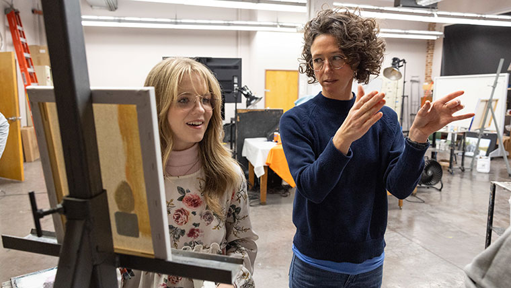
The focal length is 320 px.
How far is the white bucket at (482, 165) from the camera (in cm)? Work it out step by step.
Opposite edges: (483, 156), (483, 173)
Actual span: about 32.7 cm
Span in pixels = 173 - 156 = 17 px
Distance from the camera = focal length * actual span / span in pixels = 320 * 32.7 / 17 = 615.5 cm
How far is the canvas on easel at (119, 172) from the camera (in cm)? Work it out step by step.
Opposite edges: (118, 88), (118, 253)
Actual span: about 21.3 cm
Span in pixels = 253 - 88 = 165 px
Distance from the camera = focal length * actual span / span in pixels = 320 * 21.3 / 165 = 41.3 cm
